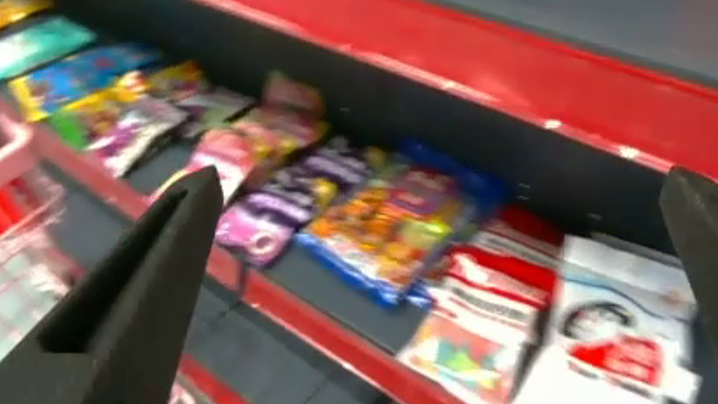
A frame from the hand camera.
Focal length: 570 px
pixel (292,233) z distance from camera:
30.1 in.
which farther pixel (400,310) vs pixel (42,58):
Pixel (42,58).
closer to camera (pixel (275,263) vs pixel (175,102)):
Pixel (275,263).
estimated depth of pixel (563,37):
11.0 in.
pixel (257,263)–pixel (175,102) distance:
16.0 in.
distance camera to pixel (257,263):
29.2 in.
